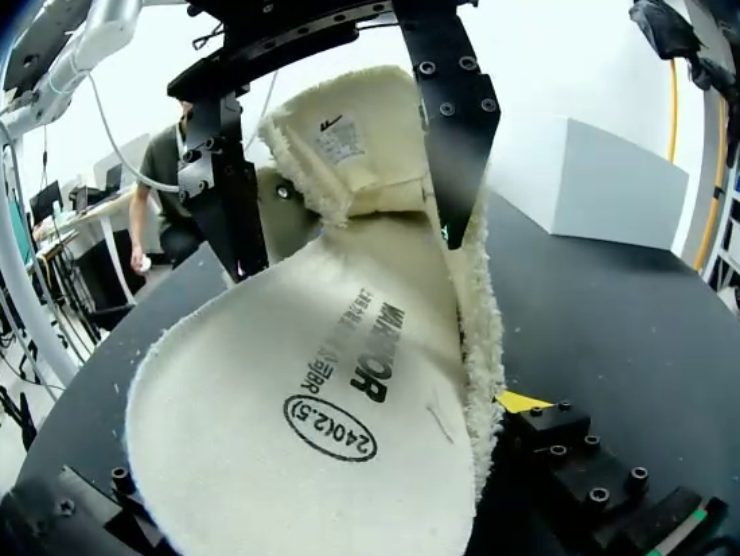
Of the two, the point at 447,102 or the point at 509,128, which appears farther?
the point at 509,128

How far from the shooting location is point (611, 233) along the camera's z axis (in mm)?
272

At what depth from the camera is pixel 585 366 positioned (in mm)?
121

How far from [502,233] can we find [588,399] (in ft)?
0.707

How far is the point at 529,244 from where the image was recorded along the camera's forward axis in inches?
10.21

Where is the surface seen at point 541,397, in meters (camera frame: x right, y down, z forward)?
(0.082, 0.057, 0.109)

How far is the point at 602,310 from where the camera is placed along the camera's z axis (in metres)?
0.161

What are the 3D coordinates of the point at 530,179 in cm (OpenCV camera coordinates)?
(21.4, -13.5, 32.3)

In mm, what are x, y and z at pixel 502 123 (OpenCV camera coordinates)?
(215, -260, 384)

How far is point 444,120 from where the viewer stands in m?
0.085

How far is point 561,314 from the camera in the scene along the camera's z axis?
0.162 m

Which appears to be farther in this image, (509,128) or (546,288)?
(509,128)

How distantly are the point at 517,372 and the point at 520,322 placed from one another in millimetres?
43

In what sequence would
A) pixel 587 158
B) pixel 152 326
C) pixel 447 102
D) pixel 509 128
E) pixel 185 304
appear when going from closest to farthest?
pixel 447 102 < pixel 152 326 < pixel 185 304 < pixel 587 158 < pixel 509 128

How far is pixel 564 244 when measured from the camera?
0.262 metres

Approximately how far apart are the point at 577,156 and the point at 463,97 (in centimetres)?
26.1

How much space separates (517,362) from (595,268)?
17.6 cm

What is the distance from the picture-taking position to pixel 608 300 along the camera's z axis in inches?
6.71

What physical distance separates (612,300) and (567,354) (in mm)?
98

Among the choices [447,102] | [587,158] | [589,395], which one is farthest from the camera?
[587,158]

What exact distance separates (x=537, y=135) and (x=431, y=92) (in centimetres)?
30.5

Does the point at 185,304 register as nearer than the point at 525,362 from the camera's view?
No

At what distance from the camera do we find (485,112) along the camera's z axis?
80mm
